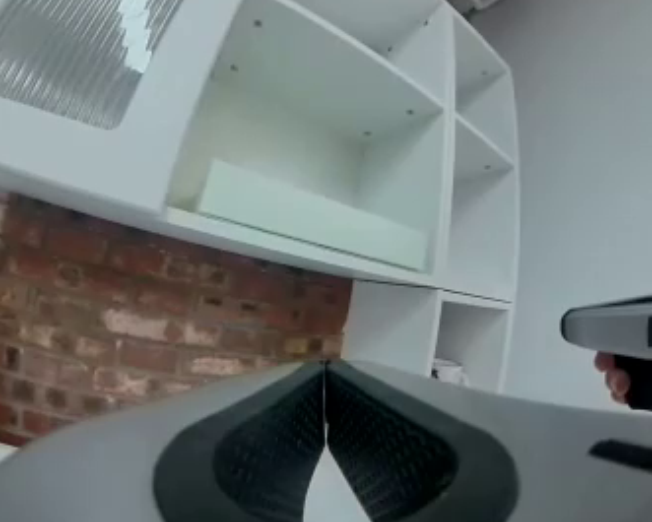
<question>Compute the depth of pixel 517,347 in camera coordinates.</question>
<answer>34.4 inches.</answer>
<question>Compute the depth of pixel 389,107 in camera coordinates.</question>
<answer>19.9 inches.</answer>
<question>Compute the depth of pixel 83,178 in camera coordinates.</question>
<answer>7.9 inches.</answer>
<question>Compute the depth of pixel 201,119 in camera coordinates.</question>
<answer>19.0 inches.</answer>
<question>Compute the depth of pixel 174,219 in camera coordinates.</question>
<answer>10.3 inches.</answer>
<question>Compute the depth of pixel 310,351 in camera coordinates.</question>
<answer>27.6 inches.</answer>
